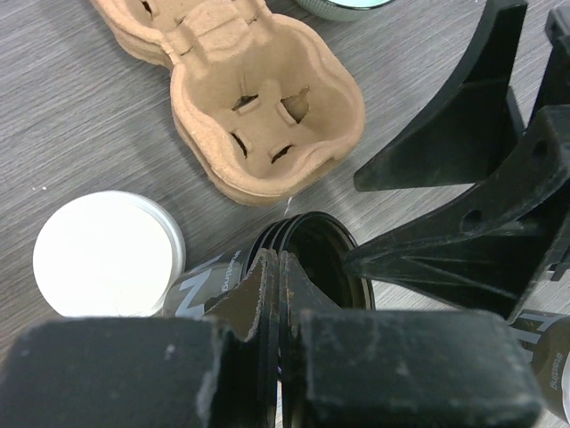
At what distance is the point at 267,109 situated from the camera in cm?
24.8

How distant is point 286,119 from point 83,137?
14.6cm

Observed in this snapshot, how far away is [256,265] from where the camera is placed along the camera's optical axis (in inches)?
4.89

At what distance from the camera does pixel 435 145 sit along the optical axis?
19.0 centimetres

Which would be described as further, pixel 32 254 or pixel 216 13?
pixel 32 254

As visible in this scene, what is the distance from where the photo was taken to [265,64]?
0.774ft

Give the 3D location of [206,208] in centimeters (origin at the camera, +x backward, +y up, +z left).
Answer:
(-26.5, 0.6, 6.0)

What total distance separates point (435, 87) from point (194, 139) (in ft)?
0.743

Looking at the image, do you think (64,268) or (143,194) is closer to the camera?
(64,268)

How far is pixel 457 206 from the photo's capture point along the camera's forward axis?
0.433 ft

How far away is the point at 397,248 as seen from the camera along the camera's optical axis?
6.10 inches

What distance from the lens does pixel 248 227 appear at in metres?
0.270

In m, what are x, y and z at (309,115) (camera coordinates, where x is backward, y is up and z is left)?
(-0.241, 0.069, -0.016)

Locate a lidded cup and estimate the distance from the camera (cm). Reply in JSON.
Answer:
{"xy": [107, 255], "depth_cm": 22.0}

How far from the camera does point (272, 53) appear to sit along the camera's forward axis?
0.755 ft

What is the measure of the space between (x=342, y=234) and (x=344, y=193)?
0.086 meters

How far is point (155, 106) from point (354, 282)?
190 millimetres

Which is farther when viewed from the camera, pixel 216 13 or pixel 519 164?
pixel 216 13
